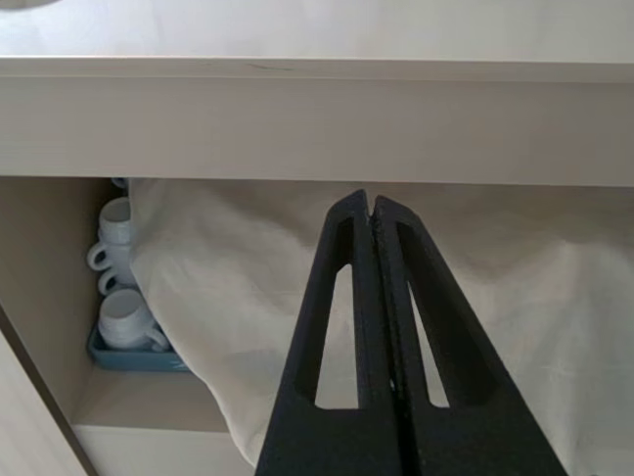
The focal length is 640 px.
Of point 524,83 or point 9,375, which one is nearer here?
point 524,83

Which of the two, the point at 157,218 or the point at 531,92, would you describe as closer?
the point at 531,92

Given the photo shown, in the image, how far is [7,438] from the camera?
807 mm

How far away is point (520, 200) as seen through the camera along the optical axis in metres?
0.732

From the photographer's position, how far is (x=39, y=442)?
80.7 centimetres

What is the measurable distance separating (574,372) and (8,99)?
2.081 ft

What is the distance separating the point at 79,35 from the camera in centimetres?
46.2

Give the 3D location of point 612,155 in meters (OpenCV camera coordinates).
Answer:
(0.216, -0.061, 0.466)

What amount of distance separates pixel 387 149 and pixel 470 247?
0.275m

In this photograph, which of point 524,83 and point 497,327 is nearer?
point 524,83

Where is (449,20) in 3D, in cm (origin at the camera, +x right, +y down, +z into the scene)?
(9.6, -15.9, 46.3)

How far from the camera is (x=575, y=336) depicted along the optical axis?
0.713 meters

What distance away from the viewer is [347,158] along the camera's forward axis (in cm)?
48.6

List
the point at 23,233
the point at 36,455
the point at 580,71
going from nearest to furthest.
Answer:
the point at 580,71, the point at 23,233, the point at 36,455

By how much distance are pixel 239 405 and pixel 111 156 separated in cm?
38.2

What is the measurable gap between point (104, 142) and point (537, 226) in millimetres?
466

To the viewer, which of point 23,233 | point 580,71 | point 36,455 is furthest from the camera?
point 36,455

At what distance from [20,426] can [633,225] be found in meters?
0.768

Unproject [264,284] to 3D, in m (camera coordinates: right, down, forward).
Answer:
(-0.062, 0.054, 0.759)

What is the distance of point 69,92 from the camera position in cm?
46.0

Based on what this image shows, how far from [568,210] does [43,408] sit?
0.649 metres

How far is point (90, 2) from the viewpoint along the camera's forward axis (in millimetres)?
506

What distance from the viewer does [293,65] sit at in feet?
1.416
